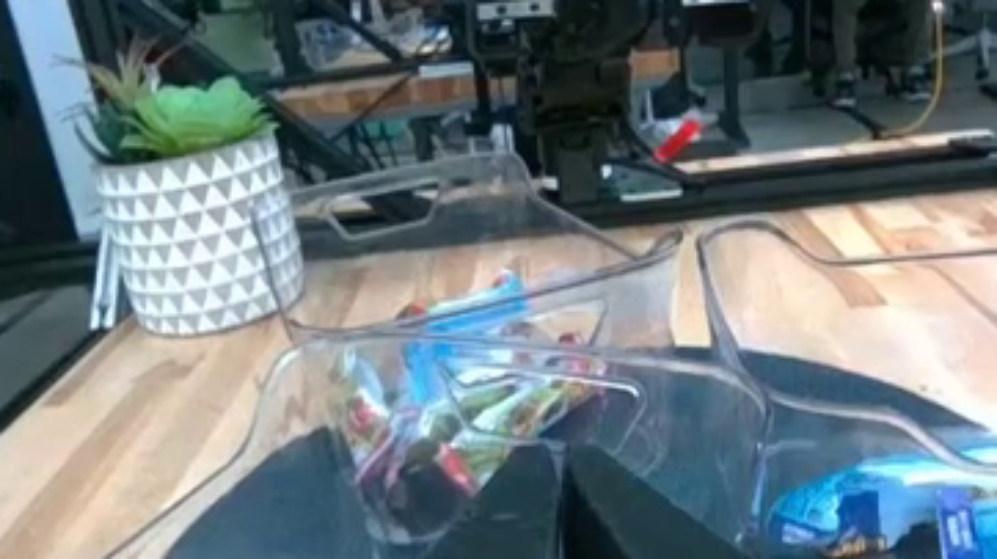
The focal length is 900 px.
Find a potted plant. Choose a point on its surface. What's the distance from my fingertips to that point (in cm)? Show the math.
Where the fingertips would meet: at (573, 493), depth ~ 10.9 cm
Potted plant: at (191, 174), depth ~ 59.5 cm
Ahead = object depth - fingertip depth = 59.5 - 10.9 = 48.6 cm
Right of the fingertips ~ -20.6 cm
Down from the fingertips ~ -12.8 cm
Distance = sqrt(ahead**2 + right**2 + down**2) = sqrt(48.6**2 + (-20.6)**2 + (-12.8)**2) = 54.3 cm
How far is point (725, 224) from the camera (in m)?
0.708
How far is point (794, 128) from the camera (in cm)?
391.2
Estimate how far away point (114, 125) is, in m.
0.602
